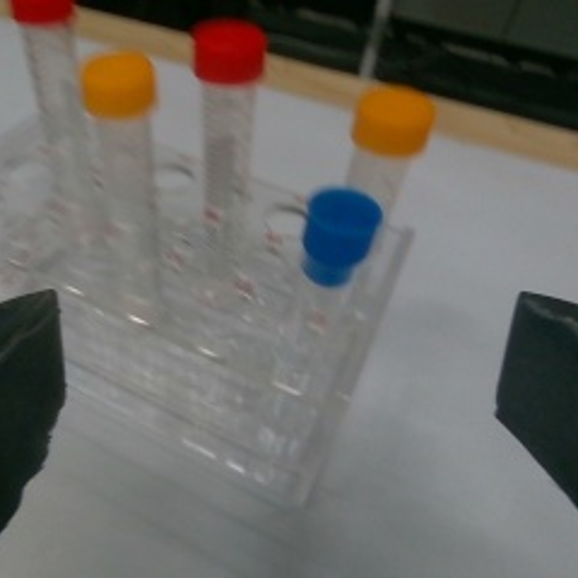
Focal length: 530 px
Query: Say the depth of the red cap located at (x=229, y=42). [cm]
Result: 14.3 centimetres
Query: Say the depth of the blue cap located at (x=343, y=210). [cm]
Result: 11.3 centimetres
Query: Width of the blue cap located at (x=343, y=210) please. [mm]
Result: 14 millimetres
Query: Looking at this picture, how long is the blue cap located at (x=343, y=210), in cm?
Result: 2.1 centimetres
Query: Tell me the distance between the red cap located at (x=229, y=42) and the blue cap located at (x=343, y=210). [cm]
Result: 6.4 centimetres
